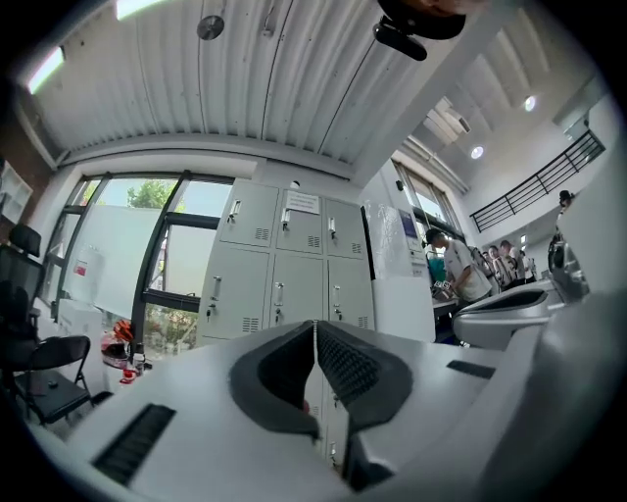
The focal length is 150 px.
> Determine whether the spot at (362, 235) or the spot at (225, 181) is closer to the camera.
spot at (362, 235)
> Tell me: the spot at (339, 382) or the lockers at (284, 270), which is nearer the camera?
spot at (339, 382)
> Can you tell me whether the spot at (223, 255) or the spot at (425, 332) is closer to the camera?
spot at (223, 255)
